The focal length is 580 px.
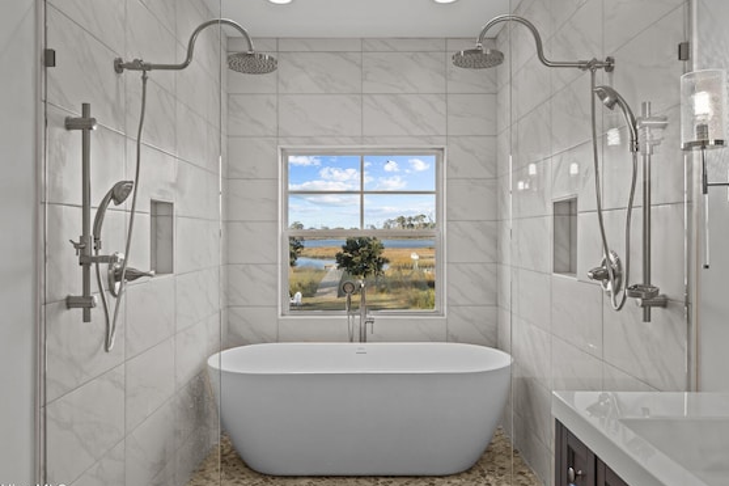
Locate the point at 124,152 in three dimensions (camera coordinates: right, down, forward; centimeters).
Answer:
(-83, -31, 203)

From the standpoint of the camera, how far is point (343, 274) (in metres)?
4.70

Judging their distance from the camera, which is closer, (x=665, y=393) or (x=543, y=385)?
(x=665, y=393)

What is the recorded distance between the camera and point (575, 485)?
168 cm

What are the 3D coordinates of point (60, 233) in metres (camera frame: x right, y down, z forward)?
(-1.06, -0.03, 2.03)

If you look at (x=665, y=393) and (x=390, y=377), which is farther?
(x=390, y=377)

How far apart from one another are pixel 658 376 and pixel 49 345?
213 cm

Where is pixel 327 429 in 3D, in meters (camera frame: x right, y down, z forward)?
(-0.21, 1.07, 3.36)

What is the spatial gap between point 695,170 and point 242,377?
245cm

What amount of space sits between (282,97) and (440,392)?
8.20 feet

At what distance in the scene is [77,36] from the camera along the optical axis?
204 cm

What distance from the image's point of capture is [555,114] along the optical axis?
86.4 inches

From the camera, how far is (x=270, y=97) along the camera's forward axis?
443 centimetres

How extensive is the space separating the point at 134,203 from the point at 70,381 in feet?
2.17

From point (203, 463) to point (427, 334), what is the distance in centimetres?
255

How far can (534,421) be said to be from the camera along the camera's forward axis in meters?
2.44

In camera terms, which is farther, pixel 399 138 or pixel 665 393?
pixel 399 138

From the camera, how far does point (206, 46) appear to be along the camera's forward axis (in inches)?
82.5

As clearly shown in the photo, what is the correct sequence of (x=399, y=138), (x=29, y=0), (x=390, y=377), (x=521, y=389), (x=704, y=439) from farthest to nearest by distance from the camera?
(x=399, y=138) → (x=390, y=377) → (x=521, y=389) → (x=29, y=0) → (x=704, y=439)

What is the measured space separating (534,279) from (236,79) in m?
1.48

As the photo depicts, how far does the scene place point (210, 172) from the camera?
85.3 inches

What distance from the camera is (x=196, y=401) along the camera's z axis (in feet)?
7.38

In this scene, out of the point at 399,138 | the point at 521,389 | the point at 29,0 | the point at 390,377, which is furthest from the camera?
the point at 399,138
